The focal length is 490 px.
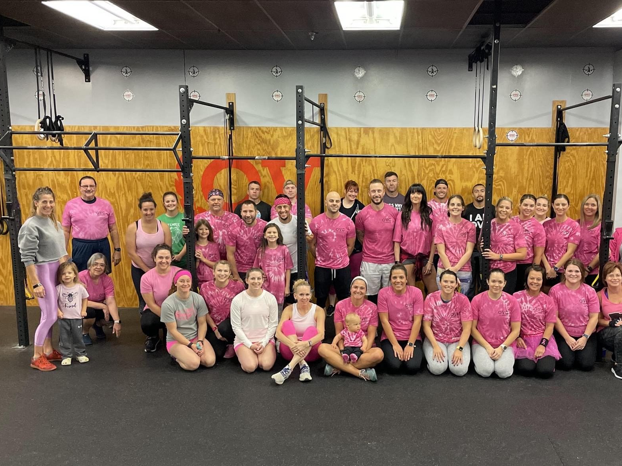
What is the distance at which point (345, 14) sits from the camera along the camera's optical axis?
14.0 feet

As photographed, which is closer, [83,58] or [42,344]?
[42,344]

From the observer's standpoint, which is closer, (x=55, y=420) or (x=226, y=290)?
(x=55, y=420)

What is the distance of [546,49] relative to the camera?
5.44 meters

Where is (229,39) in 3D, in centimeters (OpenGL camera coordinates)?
(-86, 205, -526)

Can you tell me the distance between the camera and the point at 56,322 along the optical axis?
5334 mm

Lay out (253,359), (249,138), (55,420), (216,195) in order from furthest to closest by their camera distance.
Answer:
(249,138), (216,195), (253,359), (55,420)

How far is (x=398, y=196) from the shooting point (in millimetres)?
5351

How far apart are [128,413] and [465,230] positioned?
309 centimetres

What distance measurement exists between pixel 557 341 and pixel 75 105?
233 inches

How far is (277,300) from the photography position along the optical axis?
179 inches

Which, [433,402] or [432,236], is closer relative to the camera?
[433,402]

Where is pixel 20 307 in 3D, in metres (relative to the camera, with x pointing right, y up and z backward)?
(-2.71, -0.70, -4.80)

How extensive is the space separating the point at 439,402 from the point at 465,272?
4.52 ft

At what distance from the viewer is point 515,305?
3869 mm

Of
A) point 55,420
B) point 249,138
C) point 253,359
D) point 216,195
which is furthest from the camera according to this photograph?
point 249,138

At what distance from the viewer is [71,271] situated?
4.43 meters

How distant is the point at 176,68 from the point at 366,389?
438cm

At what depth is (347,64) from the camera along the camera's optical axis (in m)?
5.74

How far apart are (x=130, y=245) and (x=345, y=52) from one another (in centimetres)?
322

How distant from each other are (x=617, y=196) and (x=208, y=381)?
4787 mm

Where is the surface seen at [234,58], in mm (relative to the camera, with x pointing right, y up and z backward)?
(-898, 2068, -5884)

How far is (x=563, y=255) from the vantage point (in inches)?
173
